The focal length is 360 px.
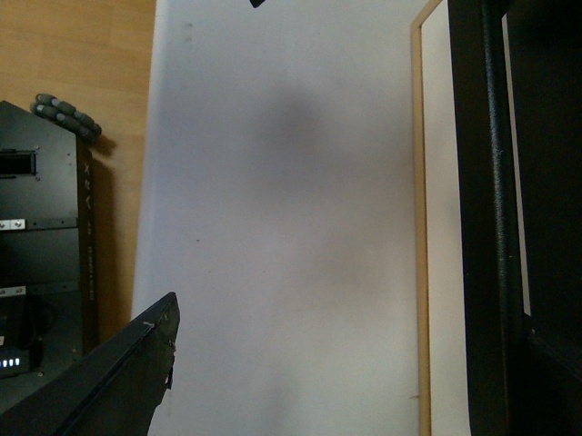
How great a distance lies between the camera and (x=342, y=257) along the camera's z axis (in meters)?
0.253

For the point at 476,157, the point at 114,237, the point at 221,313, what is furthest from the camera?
the point at 114,237

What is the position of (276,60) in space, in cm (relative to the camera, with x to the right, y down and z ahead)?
(-1.1, -11.8, 26.3)

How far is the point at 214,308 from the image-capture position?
8.98 inches

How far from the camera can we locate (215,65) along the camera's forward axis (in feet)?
0.825

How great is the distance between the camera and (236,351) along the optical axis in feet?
0.746

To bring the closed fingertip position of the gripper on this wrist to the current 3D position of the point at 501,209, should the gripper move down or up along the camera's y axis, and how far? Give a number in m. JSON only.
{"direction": "up", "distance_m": 0.026}

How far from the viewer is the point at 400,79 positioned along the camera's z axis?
286 millimetres

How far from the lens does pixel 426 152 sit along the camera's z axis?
264 mm

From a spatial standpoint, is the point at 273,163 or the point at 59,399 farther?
the point at 273,163

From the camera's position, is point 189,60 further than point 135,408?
Yes

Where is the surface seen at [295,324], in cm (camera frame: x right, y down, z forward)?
(0.2, 6.8, 23.9)

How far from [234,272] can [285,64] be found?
15.6 cm

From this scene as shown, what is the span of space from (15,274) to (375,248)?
0.755 m

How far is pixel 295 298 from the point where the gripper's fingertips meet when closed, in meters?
0.144

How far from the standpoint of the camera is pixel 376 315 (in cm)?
25.3

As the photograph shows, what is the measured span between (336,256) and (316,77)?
133 mm

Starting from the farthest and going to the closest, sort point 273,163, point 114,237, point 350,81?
point 114,237 → point 350,81 → point 273,163

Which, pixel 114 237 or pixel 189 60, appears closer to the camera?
pixel 189 60

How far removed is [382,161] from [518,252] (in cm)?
19.5

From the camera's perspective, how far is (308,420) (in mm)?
231

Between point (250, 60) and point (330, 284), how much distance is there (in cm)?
16.9

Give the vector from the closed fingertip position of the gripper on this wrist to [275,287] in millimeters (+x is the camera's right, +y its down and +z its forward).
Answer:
(-18, 21, 139)

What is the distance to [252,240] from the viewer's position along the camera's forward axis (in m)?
0.240

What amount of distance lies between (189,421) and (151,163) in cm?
16.0

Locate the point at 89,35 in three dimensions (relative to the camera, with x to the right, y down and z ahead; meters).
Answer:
(-0.534, -0.494, 0.947)

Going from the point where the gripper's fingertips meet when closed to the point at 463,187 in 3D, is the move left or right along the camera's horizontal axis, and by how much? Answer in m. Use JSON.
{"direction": "right", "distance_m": 0.038}
